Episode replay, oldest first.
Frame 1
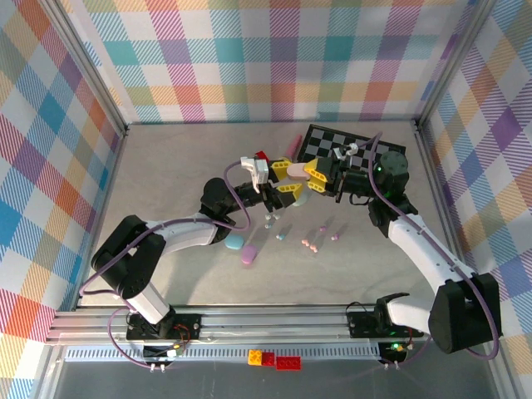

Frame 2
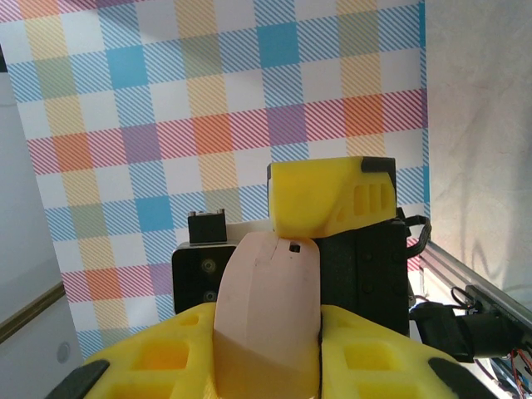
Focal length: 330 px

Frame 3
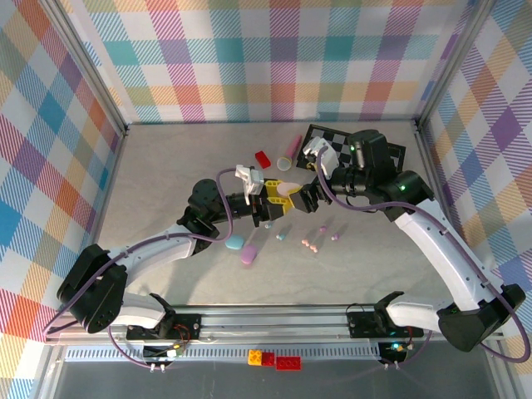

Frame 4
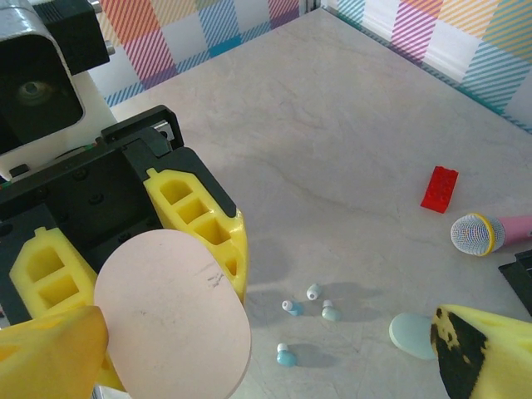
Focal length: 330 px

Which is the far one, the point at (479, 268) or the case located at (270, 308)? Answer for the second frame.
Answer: The point at (479, 268)
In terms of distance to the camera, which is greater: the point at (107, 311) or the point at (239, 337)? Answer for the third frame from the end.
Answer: The point at (107, 311)
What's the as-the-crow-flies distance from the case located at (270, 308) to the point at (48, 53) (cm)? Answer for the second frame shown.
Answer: Roughly 92.8 cm
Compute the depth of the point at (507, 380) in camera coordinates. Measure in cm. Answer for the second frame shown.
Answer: Roughly 50.9 cm
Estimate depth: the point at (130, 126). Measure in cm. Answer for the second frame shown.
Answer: Roughly 78.1 cm
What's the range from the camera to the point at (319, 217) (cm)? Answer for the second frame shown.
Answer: Roughly 9.3 cm
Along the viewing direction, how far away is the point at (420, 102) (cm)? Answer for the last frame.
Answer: Roughly 57.0 cm
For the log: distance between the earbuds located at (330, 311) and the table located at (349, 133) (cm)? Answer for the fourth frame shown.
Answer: Roughly 30.3 cm
